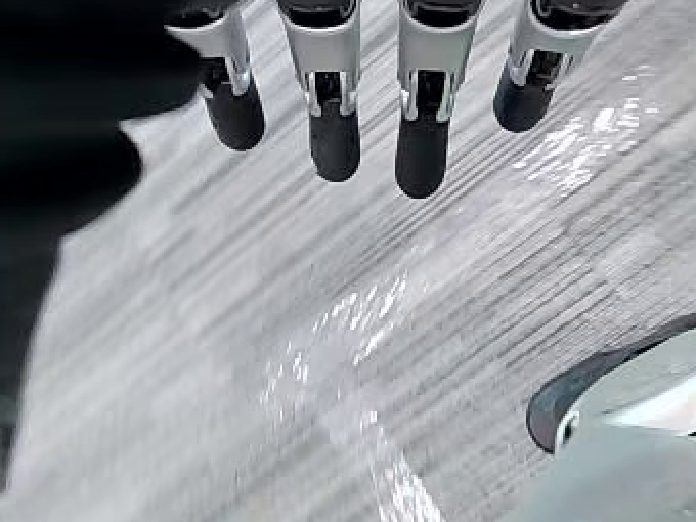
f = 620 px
Q: How far into the scene is the spot at <328, 480>, counting from the camera, in cm?
A: It's roughly 62 centimetres from the lens.
Q: When you look at this photo, can you tell me which of the two, the spot at <318, 394> or the spot at <338, 7>, is positioned farther away from the camera that took it?
A: The spot at <318, 394>, it's more distant.
Q: Give an estimate of the distance between the spot at <33, 385> and the spot at <574, 277>. Use cm.
A: About 61 centimetres apart.
Q: Would you say the spot at <574, 277> or the spot at <33, 385> is farther from the camera?
A: It would be the spot at <33, 385>.
Q: Is the spot at <115, 314> nearer to the point the photo was taken from than the spot at <502, 250>?
A: No.
